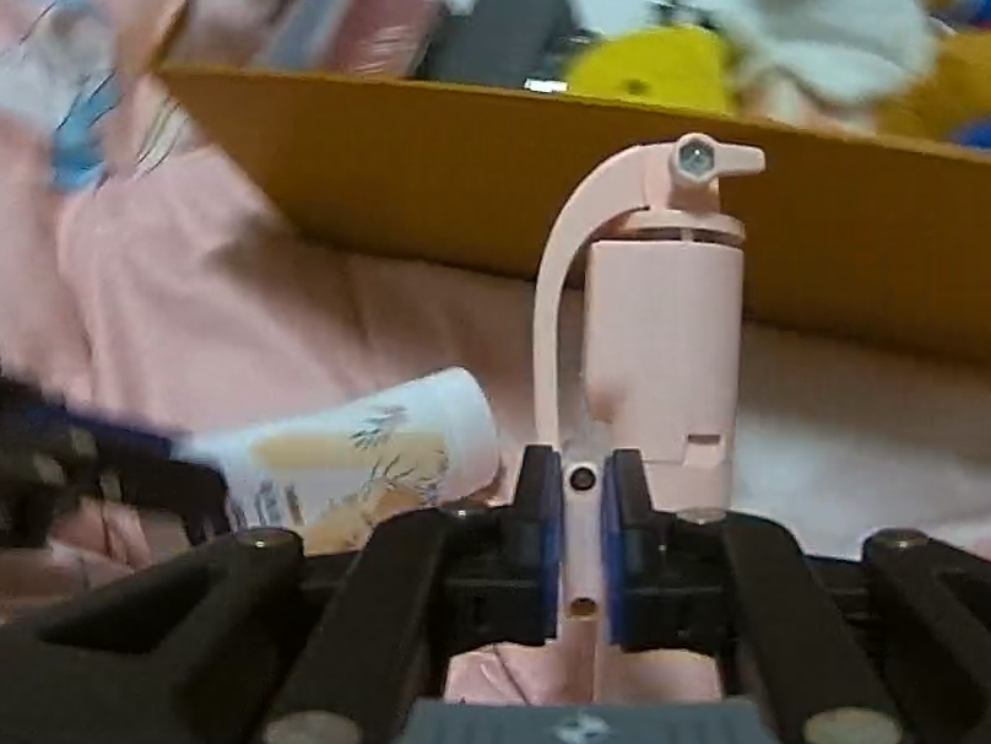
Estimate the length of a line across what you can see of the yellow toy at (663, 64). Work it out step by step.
Physical size ≈ 4.7 cm
Edge pixels: (581, 52), (732, 74)
Apparent size = √((732 - 581)² + (74 - 52)²) = 153 px
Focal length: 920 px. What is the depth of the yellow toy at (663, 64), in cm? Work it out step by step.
Distance from the camera = focal length × physical size / apparent size = 920 × 4.7 / 153 = 28.3 cm
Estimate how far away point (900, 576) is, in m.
0.078
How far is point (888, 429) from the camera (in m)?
0.265
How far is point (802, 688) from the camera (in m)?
0.059
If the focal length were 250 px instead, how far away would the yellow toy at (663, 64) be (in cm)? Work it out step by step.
Distance from the camera = focal length × physical size / apparent size = 250 × 4.7 / 153 = 7.7 cm
